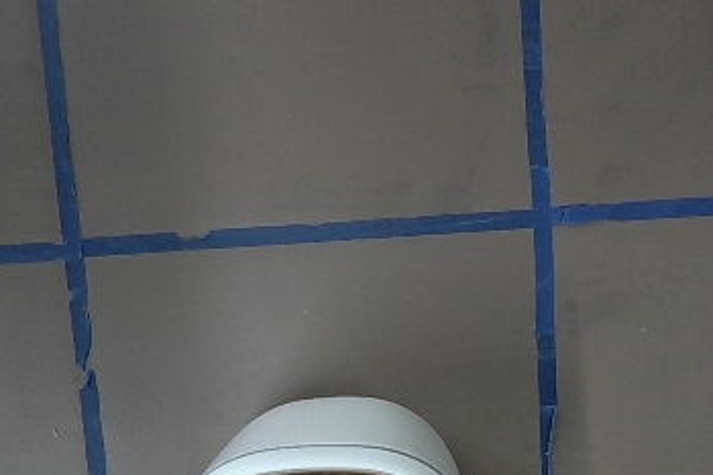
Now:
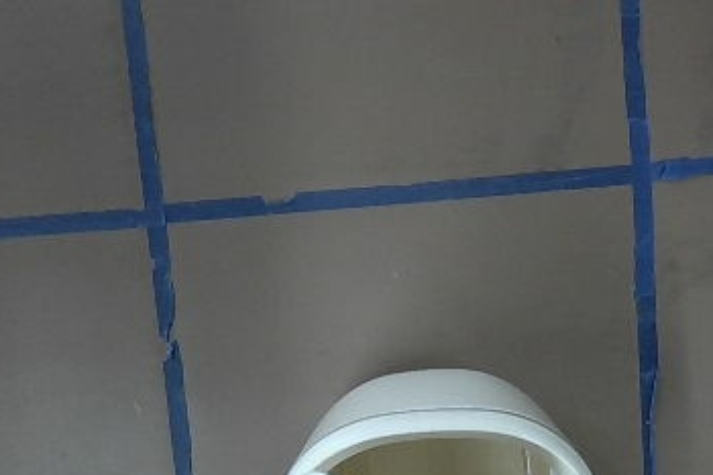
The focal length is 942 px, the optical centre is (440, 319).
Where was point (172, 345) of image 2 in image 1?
[88, 374]
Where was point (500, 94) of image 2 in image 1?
[407, 140]
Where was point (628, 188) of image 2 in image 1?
[529, 231]
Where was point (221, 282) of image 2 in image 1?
[136, 314]
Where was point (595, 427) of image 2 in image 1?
[497, 457]
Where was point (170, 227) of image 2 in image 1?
[87, 260]
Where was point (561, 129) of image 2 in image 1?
[465, 174]
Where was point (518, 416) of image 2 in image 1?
[401, 458]
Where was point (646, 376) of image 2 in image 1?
[546, 409]
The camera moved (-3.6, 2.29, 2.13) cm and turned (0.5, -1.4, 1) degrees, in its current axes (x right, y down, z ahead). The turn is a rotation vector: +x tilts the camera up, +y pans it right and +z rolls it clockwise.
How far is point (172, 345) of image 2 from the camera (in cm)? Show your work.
Match in image 1: (88, 374)
Lens distortion: small
Corrected for the turn = (88, 374) rotated by (-0.5, 1.4, -1) degrees = (115, 388)
Parallax in x = 115 − 172 = -57 px
Pixels from centre = 115 − 440 = -325 px
Depth = (focal length × move right − pixels from centre × move ahead) ÷ parallax = (942 × (-3.6) − (-325) × 2.13) ÷ (-57) = (-3391.2 − (-692.25)) ÷ (-57) = -2698.95 ÷ (-57) = 47.3 cm
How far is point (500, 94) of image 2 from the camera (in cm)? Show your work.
Match in image 1: (407, 140)
Lens distortion: small
Corrected for the turn = (407, 140) rotated by (-0.5, 1.4, -1) degrees = (427, 149)
Parallax in x = 427 − 500 = -73 px
Pixels from centre = 427 − 440 = -13 px
Depth = (focal length × move right − pixels from centre × move ahead) ÷ parallax = (942 × (-3.6) − (-13) × 2.13) ÷ (-73) = (-3391.2 − (-27.69)) ÷ (-73) = -3363.51 ÷ (-73) = 46.1 cm
